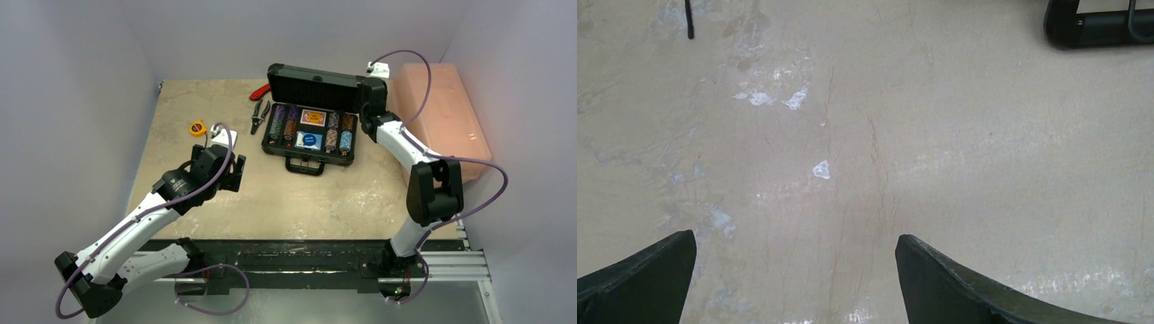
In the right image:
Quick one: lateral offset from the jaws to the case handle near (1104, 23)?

Right by 9.0 in.

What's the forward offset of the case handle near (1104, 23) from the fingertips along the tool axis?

About 7.6 in.

